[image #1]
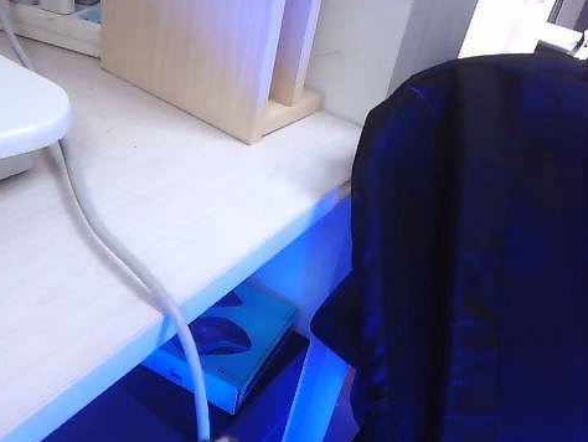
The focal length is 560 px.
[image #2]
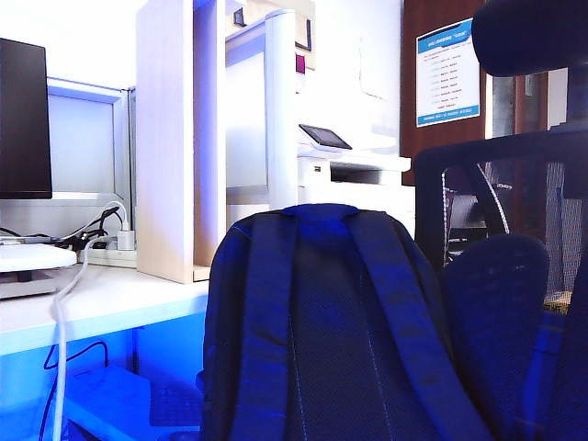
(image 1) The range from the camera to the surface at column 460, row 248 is 40.9cm.
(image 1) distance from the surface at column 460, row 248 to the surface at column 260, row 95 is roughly 21.2cm
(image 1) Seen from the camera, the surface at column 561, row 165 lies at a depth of 43.8cm.
